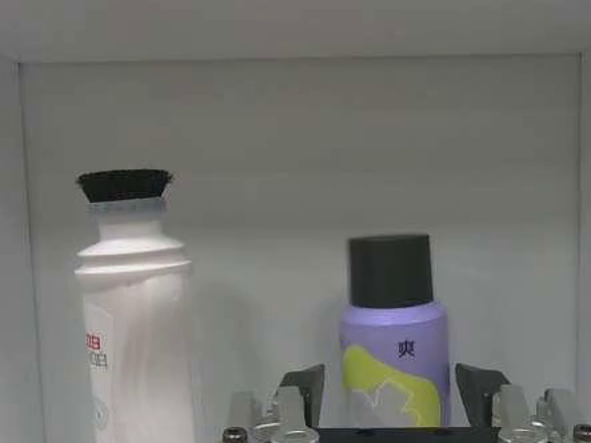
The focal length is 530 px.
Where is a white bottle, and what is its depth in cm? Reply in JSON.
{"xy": [132, 274], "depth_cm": 19.0}
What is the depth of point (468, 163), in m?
0.264
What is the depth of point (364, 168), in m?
0.263
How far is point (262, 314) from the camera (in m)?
0.265
